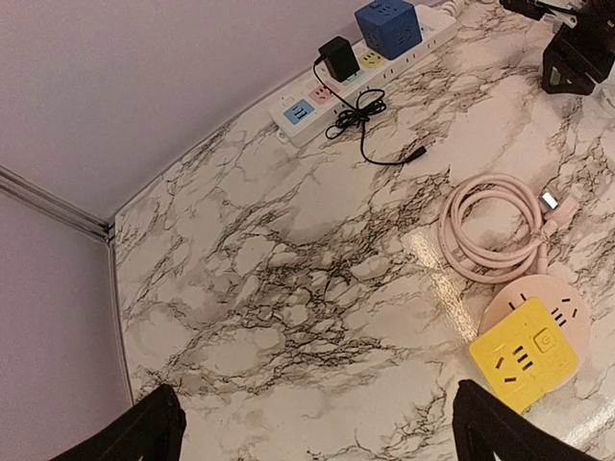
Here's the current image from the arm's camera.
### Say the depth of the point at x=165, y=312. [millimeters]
412 millimeters

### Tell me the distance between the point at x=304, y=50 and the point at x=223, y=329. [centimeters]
43.4 centimeters

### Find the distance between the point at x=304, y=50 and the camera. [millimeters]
466 millimeters

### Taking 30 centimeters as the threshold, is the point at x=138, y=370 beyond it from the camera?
yes

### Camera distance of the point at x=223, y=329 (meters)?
0.365 meters

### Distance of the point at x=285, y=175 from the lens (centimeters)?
40.9 centimeters

